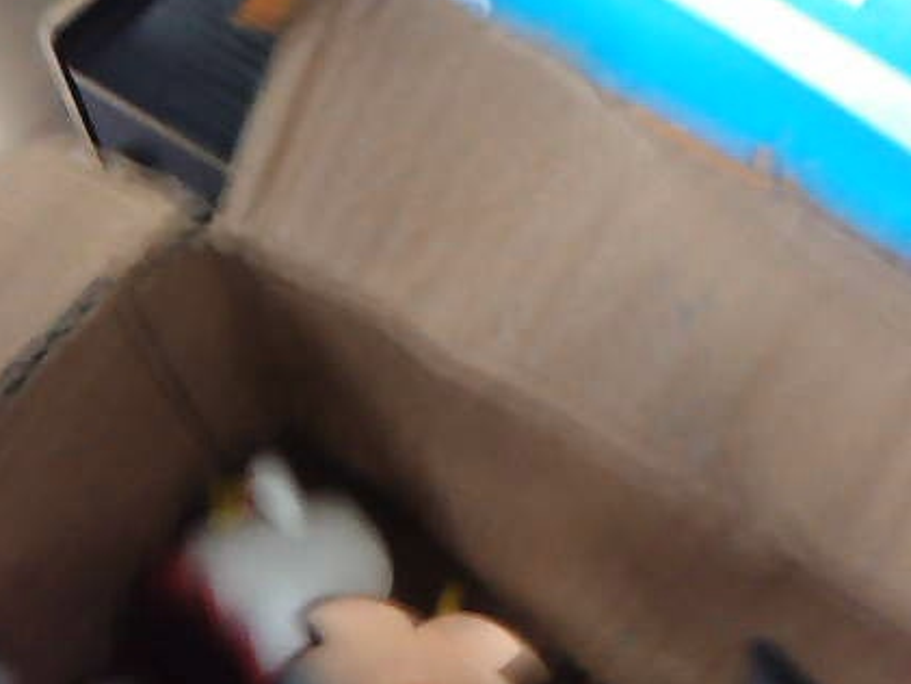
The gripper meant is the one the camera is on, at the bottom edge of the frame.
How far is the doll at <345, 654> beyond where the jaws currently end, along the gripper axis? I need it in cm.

8.0 centimeters

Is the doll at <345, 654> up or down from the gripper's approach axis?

Down

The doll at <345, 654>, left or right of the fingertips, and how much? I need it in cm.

Left 2.2 centimeters

